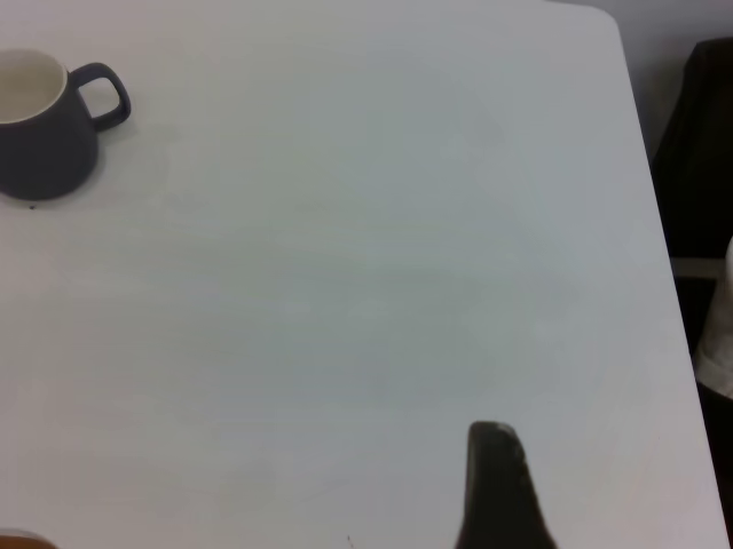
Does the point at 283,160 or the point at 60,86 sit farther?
the point at 283,160

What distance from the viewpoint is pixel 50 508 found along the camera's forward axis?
0.43 m

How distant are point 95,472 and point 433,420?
22.1 cm

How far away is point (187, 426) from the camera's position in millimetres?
461

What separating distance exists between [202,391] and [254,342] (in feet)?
0.16

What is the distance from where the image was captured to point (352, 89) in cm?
62.9

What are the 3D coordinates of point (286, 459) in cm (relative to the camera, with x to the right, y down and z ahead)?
(-4.8, 11.7, 45.6)

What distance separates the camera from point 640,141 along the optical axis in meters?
0.63

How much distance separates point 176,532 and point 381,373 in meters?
0.17

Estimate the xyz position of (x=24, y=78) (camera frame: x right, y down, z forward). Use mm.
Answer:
(-248, -150, 519)

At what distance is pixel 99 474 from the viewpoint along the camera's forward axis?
0.44 meters

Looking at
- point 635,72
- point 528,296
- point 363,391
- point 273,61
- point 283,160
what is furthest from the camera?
point 635,72

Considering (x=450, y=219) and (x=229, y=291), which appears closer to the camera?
(x=229, y=291)

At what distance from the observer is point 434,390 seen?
48.9 centimetres

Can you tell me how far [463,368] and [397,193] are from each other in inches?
6.32

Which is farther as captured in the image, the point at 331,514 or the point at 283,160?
the point at 283,160

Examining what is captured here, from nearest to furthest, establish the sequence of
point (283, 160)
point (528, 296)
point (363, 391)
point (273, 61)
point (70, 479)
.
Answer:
point (70, 479) → point (363, 391) → point (528, 296) → point (283, 160) → point (273, 61)

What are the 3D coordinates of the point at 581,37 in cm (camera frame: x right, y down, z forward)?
(21.7, -24.0, 69.0)

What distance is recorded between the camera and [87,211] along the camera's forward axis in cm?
54.0

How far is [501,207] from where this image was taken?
1.888 ft

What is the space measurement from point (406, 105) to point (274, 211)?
16.5cm

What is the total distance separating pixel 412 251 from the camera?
547 mm

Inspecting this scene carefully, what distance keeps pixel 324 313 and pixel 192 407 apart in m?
0.11
